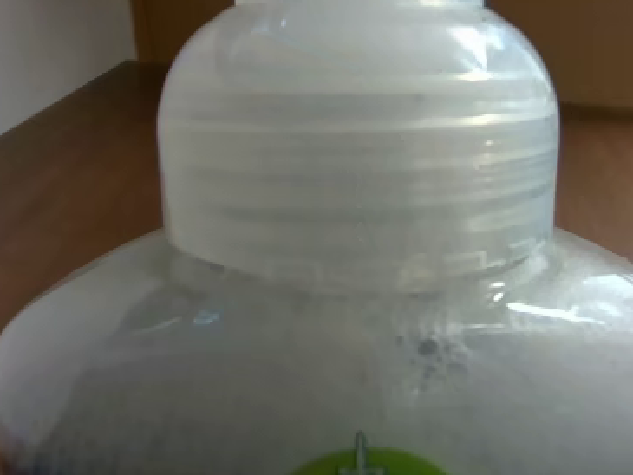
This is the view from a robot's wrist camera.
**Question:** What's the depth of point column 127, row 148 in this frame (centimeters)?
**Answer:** It's about 55.2 cm away.

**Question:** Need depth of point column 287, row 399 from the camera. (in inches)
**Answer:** Roughly 1.7 in.

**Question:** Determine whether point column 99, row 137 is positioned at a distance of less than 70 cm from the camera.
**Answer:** Yes.

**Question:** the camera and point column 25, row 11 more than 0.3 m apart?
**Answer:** Yes.

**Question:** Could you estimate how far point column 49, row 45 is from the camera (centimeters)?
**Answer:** Its depth is about 62.8 cm.

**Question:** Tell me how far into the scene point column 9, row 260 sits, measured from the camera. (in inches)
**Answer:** It's about 15.4 in away.

